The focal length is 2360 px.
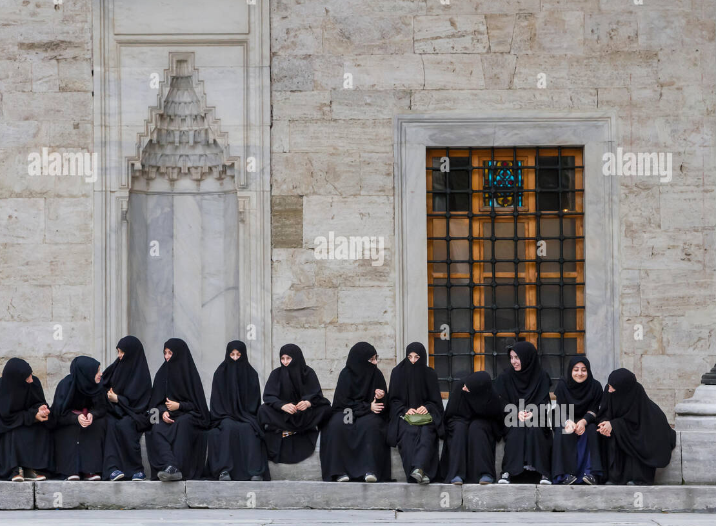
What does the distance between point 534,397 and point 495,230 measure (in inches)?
254

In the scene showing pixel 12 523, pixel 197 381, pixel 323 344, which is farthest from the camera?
pixel 323 344

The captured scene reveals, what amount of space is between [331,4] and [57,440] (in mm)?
7650

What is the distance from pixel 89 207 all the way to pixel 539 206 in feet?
15.2

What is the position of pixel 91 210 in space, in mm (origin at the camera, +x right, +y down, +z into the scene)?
(-2707, -534, 23994)

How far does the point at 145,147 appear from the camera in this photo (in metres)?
24.2

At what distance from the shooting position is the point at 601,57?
79.2 feet

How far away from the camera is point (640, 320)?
78.3ft

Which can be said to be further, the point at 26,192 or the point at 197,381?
the point at 26,192

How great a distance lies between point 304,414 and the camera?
60.0 ft

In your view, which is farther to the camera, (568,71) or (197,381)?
(568,71)

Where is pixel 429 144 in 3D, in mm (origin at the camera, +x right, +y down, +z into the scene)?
(736, -1218, 24215)

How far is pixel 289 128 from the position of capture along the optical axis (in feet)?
79.2

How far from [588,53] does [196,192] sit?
4.34 meters

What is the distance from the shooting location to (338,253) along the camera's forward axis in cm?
2400

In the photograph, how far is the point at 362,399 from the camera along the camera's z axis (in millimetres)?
18790

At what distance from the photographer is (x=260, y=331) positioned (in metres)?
23.9

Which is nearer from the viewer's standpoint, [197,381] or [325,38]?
[197,381]

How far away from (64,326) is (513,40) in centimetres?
542

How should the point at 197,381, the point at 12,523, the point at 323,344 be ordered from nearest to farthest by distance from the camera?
the point at 12,523 < the point at 197,381 < the point at 323,344

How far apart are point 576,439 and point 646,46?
7.55m

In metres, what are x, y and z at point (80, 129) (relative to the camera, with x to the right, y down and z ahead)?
(-2.83, -1.36, 24.09)

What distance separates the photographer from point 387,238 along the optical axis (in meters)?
24.0
